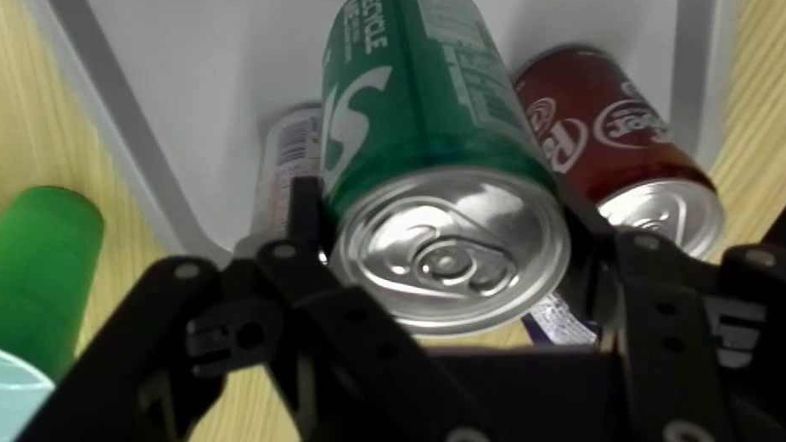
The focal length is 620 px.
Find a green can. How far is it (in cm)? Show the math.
Location: (441, 202)
Edges: (324, 182), (528, 129)
Apparent span = √((528 - 324)² + (182 - 129)²) = 211 px
True span ≈ 4.9 cm
Depth = focal length × true span / apparent span = 620 × 4.9 / 211 = 14.4 cm
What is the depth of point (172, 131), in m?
0.333
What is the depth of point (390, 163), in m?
0.135
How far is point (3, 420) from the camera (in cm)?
31.4
